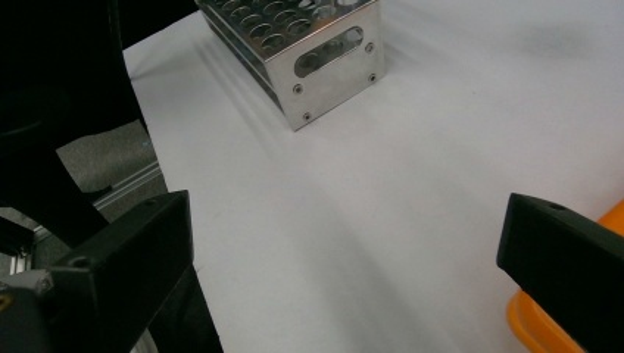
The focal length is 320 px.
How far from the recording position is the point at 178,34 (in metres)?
0.46

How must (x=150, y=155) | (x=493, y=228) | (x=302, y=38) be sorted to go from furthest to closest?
(x=150, y=155) → (x=302, y=38) → (x=493, y=228)

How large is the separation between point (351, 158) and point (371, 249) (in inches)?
3.05

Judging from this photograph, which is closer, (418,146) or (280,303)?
(280,303)

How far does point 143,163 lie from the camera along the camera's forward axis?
4.537 ft

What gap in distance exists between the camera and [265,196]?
0.826 feet

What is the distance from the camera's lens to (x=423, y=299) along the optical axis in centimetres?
18.0

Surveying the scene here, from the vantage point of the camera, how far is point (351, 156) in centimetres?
25.2

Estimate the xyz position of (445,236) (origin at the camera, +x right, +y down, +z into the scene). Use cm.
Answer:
(8.3, 3.6, 19.7)

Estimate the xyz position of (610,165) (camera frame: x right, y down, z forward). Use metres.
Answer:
(0.184, -0.008, 0.196)

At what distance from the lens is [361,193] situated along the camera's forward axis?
9.10 inches

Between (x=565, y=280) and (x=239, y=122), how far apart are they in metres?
0.28

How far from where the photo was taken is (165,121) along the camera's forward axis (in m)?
0.34

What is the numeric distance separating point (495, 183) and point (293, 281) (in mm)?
147

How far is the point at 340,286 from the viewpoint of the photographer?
197 millimetres

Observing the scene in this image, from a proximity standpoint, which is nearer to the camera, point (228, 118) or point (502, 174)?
point (502, 174)

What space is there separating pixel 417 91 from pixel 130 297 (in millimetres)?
264
